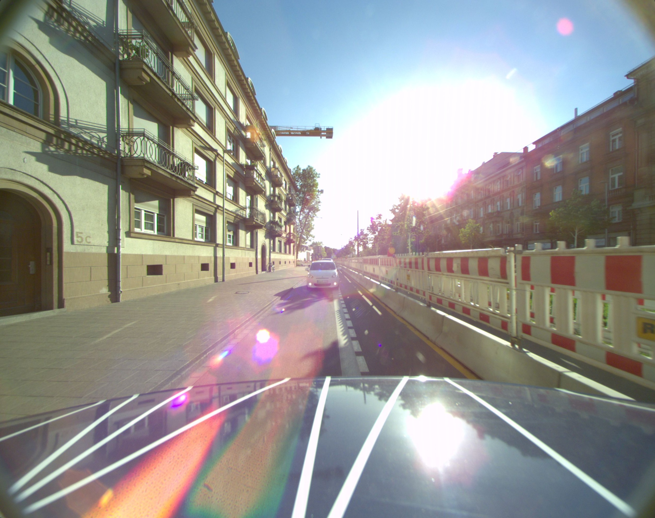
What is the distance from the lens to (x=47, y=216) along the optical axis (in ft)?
18.7

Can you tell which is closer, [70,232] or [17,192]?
[17,192]

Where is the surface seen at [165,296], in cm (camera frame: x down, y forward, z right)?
(142, 943, -671)

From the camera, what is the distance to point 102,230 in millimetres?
7061

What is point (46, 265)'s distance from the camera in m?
5.75

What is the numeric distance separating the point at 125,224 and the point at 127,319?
3684 mm

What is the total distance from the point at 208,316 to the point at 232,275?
10325 mm

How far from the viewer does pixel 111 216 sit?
24.0ft

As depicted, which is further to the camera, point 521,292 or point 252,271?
point 252,271

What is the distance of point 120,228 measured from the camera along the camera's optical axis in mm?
7661

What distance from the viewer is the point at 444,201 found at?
69.5 meters

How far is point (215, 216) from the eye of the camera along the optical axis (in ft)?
45.2

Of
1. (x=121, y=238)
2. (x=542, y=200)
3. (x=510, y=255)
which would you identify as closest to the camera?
(x=121, y=238)

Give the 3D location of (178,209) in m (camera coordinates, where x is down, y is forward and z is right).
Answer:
(-2.36, 10.54, -6.87)

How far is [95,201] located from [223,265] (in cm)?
763

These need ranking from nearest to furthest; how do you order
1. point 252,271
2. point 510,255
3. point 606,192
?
1. point 252,271
2. point 606,192
3. point 510,255

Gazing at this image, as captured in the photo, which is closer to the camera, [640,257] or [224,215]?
[224,215]

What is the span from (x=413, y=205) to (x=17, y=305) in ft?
48.9

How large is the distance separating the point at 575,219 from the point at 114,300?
22.7m

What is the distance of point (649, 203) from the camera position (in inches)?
799

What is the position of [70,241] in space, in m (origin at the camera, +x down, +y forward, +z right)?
(-0.53, 6.18, -6.95)

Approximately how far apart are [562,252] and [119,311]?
4299 cm

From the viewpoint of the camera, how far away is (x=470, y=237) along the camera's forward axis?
23.9 metres
